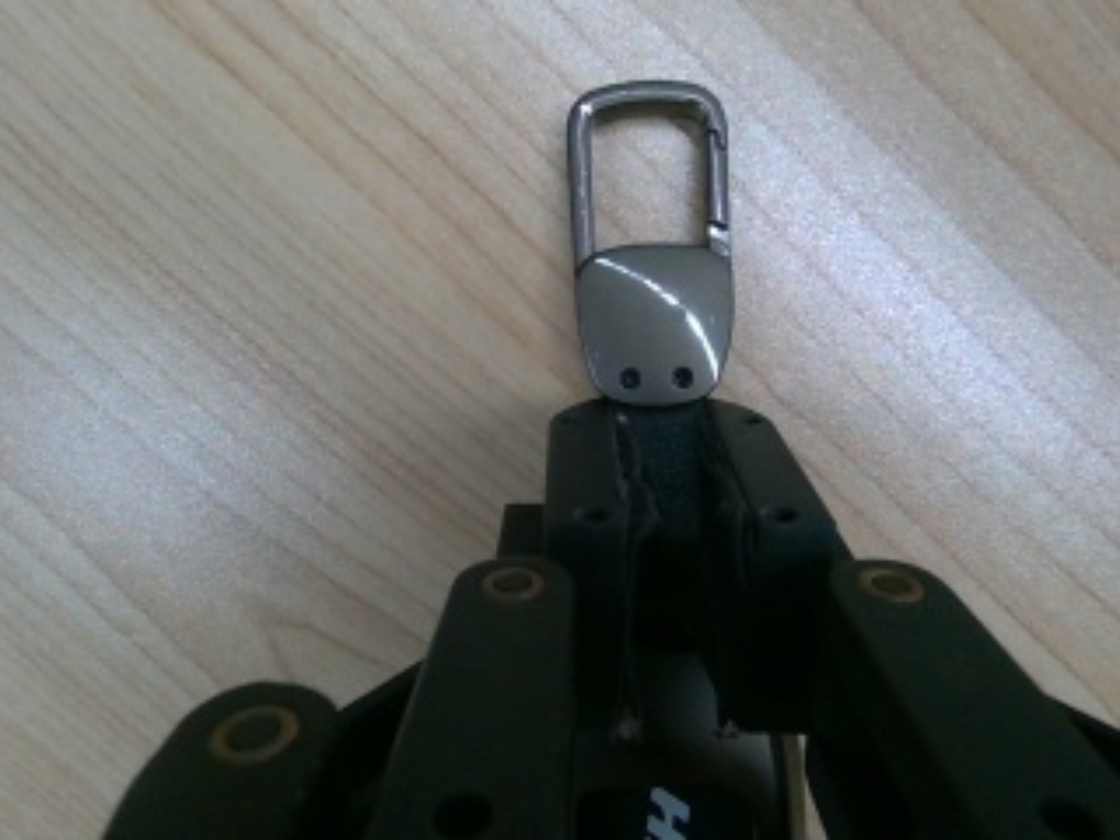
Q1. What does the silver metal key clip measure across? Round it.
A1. 2 cm

